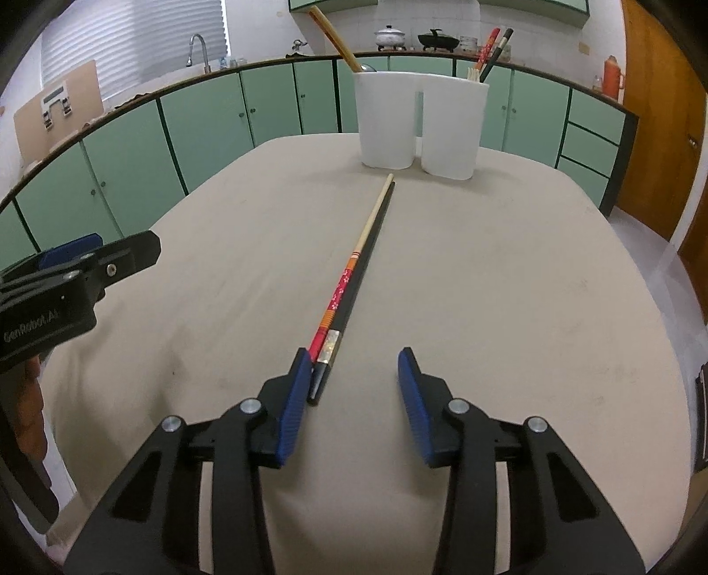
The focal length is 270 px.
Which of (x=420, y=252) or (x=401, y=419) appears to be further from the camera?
(x=420, y=252)

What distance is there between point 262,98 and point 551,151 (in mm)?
1759

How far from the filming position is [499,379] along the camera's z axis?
12.3cm

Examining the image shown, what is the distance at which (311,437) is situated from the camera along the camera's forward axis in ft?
0.360

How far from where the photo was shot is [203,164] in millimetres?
1193

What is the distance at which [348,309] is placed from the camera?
15.9 centimetres

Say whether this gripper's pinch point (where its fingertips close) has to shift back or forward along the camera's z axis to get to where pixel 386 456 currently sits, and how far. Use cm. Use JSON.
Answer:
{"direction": "back", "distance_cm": 2.7}

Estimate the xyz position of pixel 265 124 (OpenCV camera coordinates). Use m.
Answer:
(-0.553, -1.007, 1.365)

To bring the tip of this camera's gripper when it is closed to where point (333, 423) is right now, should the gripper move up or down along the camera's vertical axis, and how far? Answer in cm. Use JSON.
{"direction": "down", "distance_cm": 2.5}

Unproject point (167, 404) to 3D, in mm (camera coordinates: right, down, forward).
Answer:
(-107, 66, 117)

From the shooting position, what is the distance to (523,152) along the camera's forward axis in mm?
1286

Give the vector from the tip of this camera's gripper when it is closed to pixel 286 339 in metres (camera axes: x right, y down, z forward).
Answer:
(-0.040, -0.009, 0.019)

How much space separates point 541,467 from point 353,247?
182 millimetres

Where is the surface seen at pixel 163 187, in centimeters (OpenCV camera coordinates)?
(-99.2, -53.0, 107.0)

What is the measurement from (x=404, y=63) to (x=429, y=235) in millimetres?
1837

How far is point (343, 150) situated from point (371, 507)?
410 mm

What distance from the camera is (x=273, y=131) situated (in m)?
1.447

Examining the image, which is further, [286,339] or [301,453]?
[286,339]

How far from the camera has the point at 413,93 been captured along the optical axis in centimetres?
22.8

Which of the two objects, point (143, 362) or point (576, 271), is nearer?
point (143, 362)

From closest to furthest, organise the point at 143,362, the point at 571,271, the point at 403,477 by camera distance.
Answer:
1. the point at 403,477
2. the point at 143,362
3. the point at 571,271

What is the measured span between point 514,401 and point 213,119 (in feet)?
5.300

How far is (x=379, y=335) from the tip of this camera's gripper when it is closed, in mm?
24

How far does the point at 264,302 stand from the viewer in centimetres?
16.8

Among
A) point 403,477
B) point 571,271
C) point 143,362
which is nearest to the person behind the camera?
point 403,477

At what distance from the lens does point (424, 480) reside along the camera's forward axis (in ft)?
0.304

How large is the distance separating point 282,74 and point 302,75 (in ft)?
0.601
